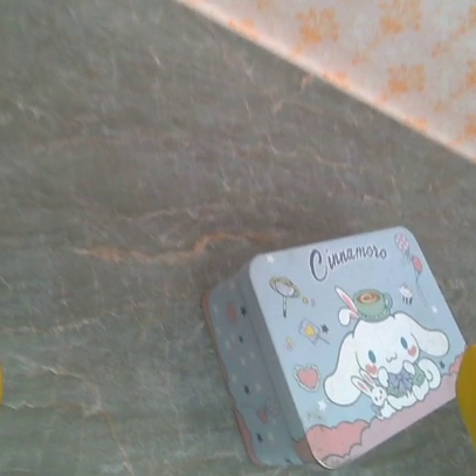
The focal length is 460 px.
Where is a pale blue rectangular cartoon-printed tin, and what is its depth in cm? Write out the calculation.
Pixel: (340, 342)
Endpoints: (309, 246), (371, 448)
Size in the image = √((371 - 309)² + (448 - 246)²) = 211 px
Physical size ≈ 12.8 cm
Distance = focal length · physical size / size in the image = 460 · 12.8 / 211 = 27.9 cm
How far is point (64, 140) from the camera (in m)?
0.354
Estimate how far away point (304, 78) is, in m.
0.548
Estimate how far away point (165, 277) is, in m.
0.341
